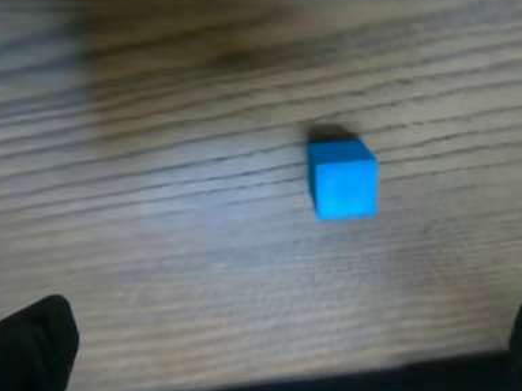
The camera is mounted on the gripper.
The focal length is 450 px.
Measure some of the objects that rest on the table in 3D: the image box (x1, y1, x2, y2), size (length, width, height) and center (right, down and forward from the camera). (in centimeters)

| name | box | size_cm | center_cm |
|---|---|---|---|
| blue cube | [308, 140, 379, 221] | [2.8, 2.8, 2.6] | [3.4, -0.9, 19.8] |

